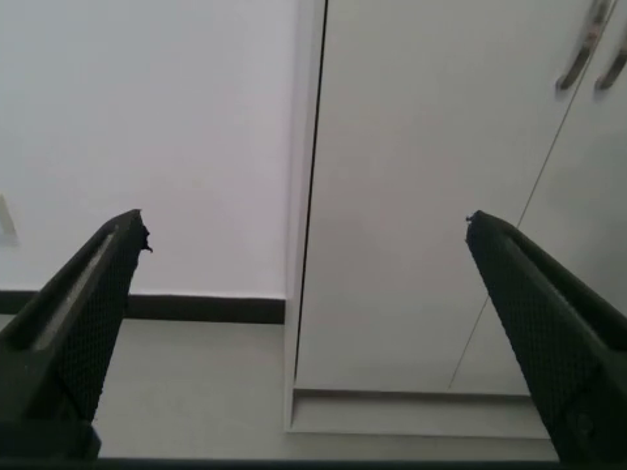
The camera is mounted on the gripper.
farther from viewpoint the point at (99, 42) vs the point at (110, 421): the point at (110, 421)
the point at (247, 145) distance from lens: 78 cm
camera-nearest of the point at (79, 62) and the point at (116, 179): the point at (79, 62)
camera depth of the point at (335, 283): 60 cm
